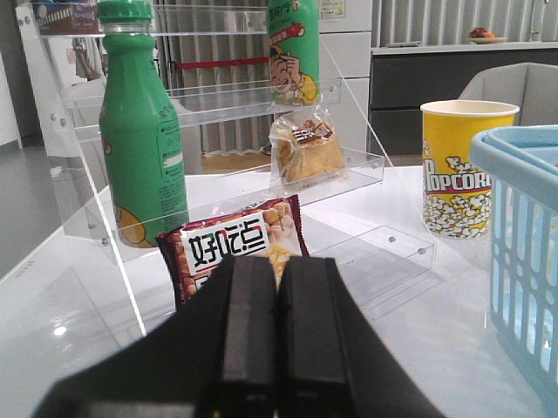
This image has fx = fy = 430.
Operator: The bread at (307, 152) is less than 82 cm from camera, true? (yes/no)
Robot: Yes.
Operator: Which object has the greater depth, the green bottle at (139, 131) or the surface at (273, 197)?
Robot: The surface at (273, 197).
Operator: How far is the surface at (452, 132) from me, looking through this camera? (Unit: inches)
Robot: 21.5 in.
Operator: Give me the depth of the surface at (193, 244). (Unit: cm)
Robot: 35.1 cm.
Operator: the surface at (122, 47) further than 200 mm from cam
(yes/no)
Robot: Yes.
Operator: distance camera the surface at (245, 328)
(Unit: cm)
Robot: 8.3 cm.
